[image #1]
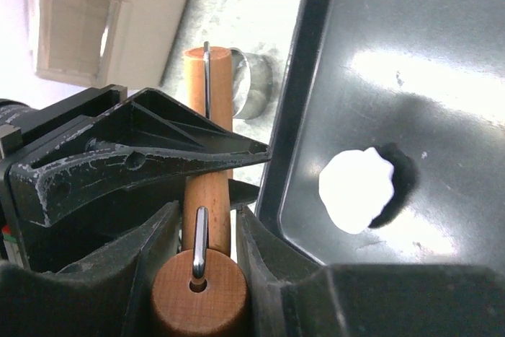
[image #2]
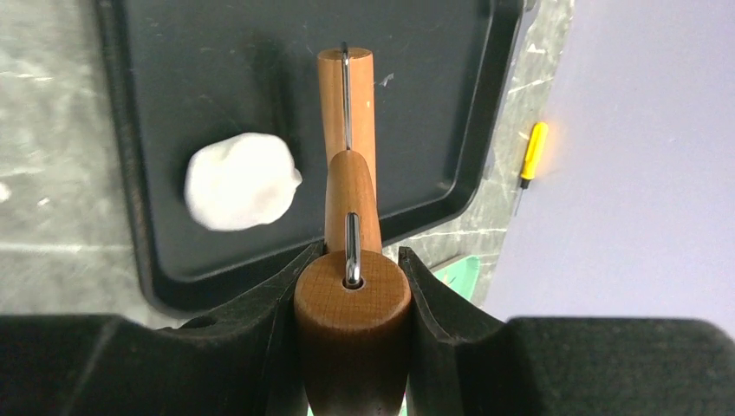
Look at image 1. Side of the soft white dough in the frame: right.
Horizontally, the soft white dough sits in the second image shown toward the left.
